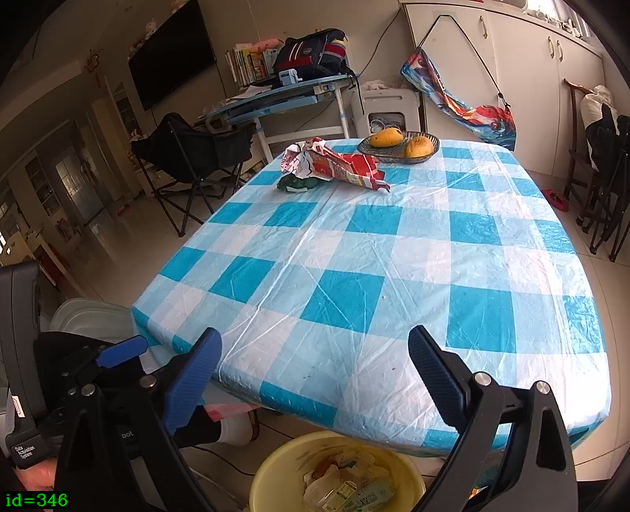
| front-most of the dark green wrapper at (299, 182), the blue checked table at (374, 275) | The blue checked table. |
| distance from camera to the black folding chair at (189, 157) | 87.7 centimeters. |
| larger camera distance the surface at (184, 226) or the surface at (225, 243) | The surface at (184, 226). |
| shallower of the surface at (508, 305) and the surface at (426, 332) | The surface at (426, 332). |
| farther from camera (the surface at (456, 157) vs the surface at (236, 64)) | The surface at (236, 64). |
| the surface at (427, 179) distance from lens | 29.7 centimeters. |
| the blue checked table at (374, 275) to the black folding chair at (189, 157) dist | 102.0 centimeters. |
